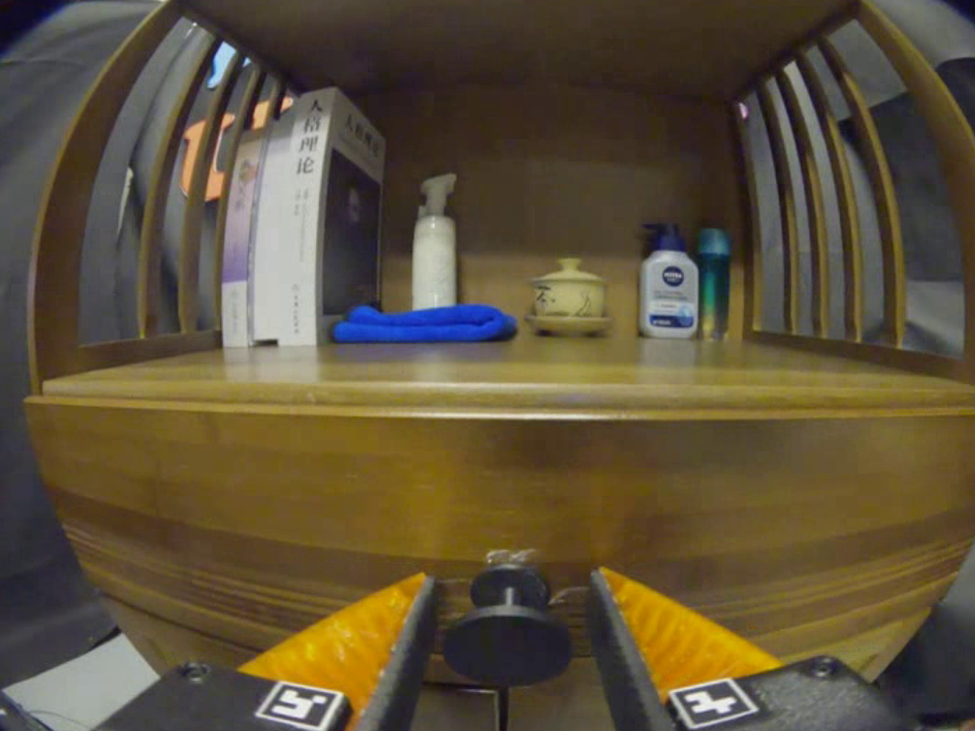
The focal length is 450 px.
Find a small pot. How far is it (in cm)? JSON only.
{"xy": [573, 288], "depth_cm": 39.0}
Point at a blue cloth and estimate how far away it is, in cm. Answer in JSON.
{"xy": [461, 323], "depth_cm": 33.8}
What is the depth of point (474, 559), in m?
0.143
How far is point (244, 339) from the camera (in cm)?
33.0
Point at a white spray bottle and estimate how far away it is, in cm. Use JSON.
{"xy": [436, 233], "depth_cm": 41.5}
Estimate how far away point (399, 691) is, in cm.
8.0
